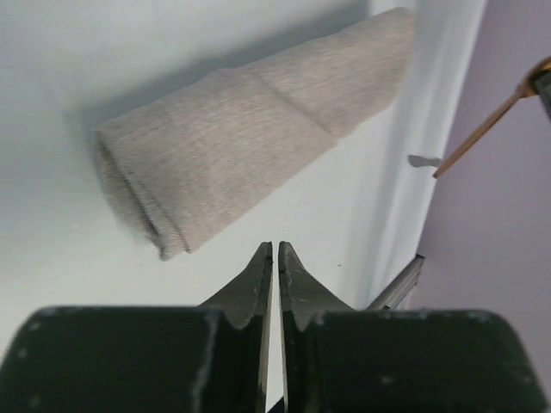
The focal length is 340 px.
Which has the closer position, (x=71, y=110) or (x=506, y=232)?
(x=71, y=110)

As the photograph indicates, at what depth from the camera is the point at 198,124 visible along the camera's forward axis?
15.5 cm

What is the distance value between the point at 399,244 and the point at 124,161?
0.560 meters

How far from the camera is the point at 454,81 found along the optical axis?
1.775ft

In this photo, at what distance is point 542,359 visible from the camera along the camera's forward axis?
0.708 meters

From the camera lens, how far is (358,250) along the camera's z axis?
1.492ft

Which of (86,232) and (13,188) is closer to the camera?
(13,188)

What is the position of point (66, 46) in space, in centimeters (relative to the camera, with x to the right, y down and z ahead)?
(-8.0, -6.1, 12.6)

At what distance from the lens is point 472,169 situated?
684 millimetres

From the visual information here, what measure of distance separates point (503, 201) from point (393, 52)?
56.5cm

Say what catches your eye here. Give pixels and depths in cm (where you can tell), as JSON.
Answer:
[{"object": "narrow grey-beige case", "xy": [241, 129], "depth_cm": 17.5}, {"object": "handle", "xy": [482, 129]}]

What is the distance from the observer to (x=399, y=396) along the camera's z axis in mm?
28

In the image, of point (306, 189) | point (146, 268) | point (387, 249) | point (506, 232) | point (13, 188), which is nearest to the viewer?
point (13, 188)

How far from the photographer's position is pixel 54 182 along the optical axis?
5.47 inches

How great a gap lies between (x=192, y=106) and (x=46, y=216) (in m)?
0.079

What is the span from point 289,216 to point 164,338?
0.258 metres

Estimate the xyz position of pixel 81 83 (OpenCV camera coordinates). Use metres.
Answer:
(-0.079, -0.050, 0.134)

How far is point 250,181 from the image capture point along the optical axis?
198 mm
